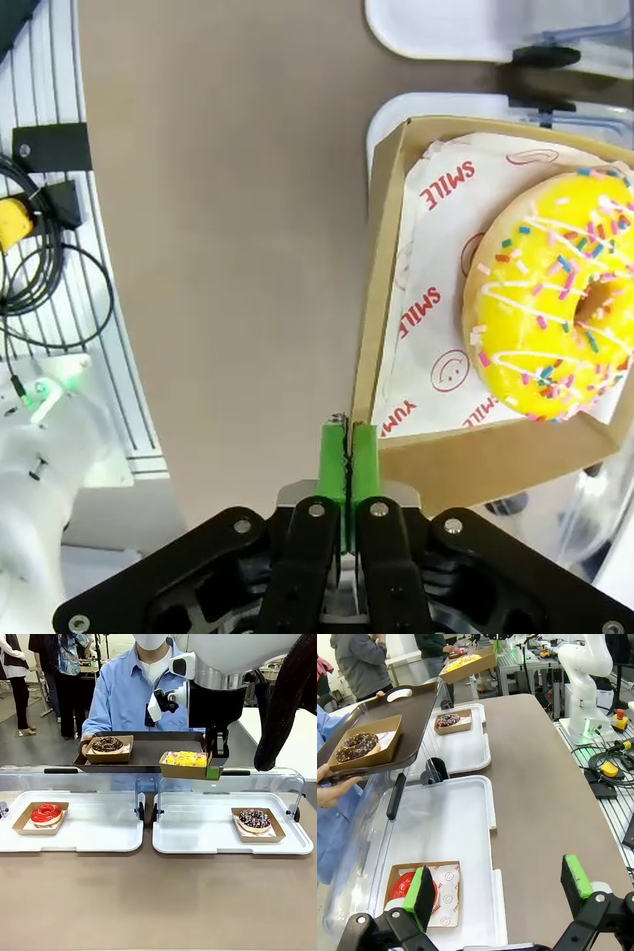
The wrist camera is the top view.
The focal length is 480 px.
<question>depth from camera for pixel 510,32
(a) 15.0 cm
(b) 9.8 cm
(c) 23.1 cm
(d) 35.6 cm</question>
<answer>d</answer>
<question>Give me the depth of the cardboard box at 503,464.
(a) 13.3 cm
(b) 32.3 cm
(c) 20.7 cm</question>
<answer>c</answer>
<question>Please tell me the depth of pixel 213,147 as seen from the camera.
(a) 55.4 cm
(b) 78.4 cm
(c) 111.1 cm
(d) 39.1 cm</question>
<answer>d</answer>
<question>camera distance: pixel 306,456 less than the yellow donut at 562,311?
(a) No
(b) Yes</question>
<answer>a</answer>
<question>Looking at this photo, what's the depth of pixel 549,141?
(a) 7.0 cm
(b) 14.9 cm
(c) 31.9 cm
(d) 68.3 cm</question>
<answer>b</answer>
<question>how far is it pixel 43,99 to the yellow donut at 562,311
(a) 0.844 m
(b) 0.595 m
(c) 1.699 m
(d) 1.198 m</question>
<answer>b</answer>
